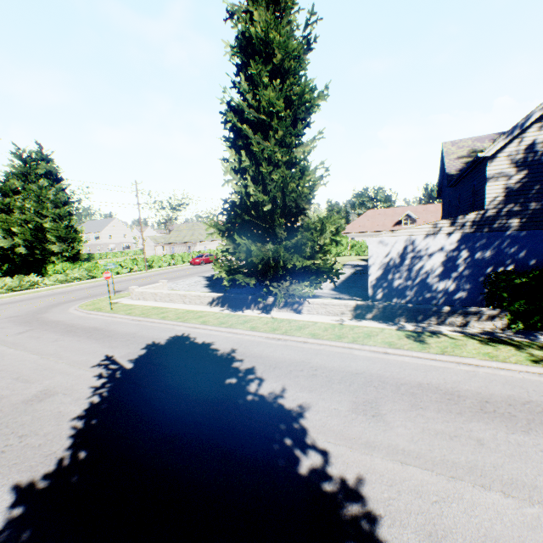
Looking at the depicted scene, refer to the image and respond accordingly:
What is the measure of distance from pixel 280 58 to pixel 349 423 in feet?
45.7

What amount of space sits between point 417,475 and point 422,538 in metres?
0.98

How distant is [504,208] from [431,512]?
12933 millimetres

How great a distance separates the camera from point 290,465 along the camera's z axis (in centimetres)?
470

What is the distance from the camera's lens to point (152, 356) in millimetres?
9492

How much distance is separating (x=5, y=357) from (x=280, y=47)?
53.9 feet

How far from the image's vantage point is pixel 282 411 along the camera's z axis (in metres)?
6.16

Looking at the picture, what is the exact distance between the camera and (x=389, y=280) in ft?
47.4

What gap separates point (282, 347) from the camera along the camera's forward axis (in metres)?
9.66

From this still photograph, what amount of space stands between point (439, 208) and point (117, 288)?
177 feet

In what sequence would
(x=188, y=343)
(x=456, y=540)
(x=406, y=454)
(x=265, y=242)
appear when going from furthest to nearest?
(x=265, y=242) > (x=188, y=343) > (x=406, y=454) > (x=456, y=540)

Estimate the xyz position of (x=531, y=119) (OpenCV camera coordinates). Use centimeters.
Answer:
(1036, -607, 1082)

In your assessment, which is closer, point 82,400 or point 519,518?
point 519,518

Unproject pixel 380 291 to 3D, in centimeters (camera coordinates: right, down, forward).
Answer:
(592, 108, 1474)

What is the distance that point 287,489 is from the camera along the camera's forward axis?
14.0 ft

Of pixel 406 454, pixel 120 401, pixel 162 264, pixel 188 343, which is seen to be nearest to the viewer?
pixel 406 454

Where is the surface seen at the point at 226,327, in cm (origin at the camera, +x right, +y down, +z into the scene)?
(-197, 244, 1176)

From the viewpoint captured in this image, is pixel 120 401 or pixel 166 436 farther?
pixel 120 401

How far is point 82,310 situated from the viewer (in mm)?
16516

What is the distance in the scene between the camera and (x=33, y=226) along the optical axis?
39438 mm

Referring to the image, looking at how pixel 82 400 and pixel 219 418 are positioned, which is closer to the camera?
pixel 219 418

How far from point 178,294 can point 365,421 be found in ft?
44.4

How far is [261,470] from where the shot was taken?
4637 millimetres
